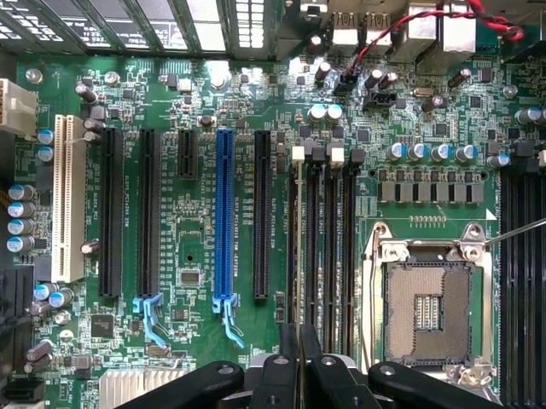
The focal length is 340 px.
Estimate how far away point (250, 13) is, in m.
0.147
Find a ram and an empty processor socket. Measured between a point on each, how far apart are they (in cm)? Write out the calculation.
Ram: pixel (295, 256), depth ≈ 18.9 cm
Empty processor socket: pixel (428, 307), depth ≈ 19.2 cm
Gap across the image ≈ 8.3 cm
Depth gap = 19.2 - 18.9 = 0.3 cm
Total distance = sqrt(gap across the image^2 + depth gap^2) = sqrt(8.3^2 + 0.3^2) = 8.3 cm
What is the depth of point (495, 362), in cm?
19.4
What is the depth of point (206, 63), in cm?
19.0
